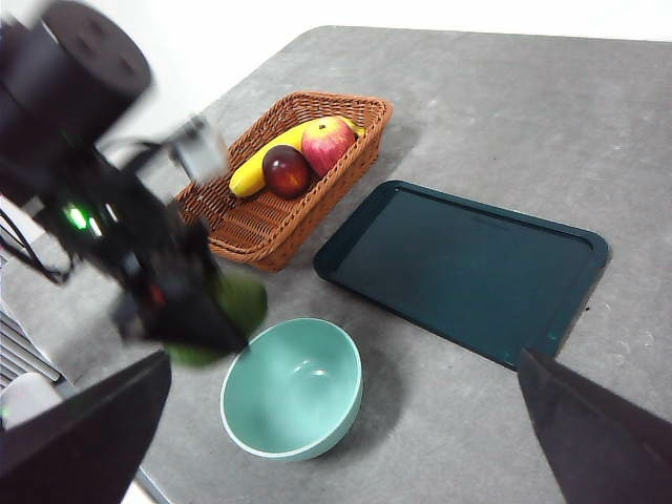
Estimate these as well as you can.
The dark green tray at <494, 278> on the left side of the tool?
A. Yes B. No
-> B
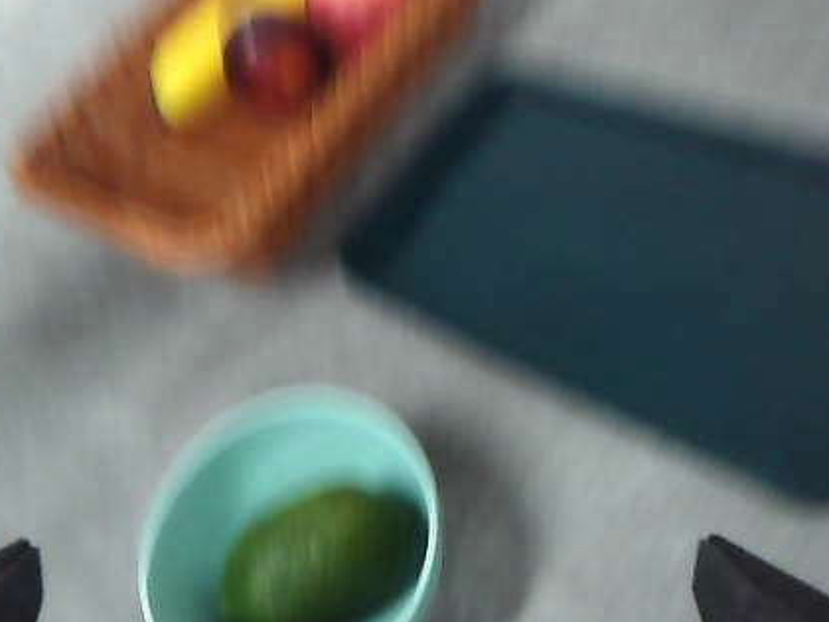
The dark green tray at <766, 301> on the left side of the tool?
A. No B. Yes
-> A
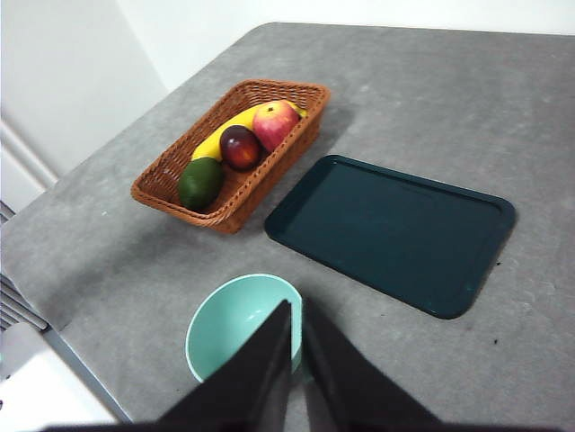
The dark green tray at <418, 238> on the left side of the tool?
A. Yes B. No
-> B
